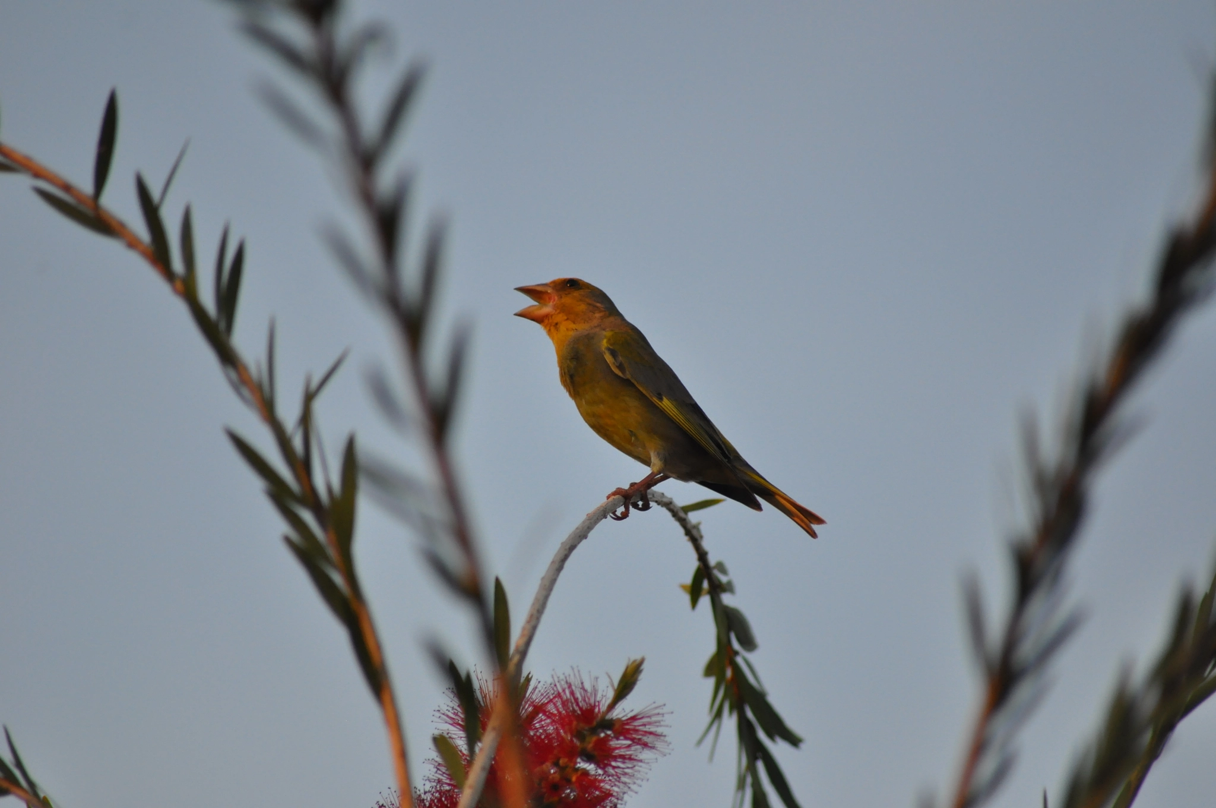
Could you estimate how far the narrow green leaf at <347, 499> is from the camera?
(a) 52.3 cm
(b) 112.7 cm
a
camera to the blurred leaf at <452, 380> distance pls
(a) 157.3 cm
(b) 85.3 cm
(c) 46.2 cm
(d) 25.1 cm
c
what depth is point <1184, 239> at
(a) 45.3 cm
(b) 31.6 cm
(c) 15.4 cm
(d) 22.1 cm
a
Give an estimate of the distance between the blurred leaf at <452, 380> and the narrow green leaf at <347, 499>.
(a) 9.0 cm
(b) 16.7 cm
a
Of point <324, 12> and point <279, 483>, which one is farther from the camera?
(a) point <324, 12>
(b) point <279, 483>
b
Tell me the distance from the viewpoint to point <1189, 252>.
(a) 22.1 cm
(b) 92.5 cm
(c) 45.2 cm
c
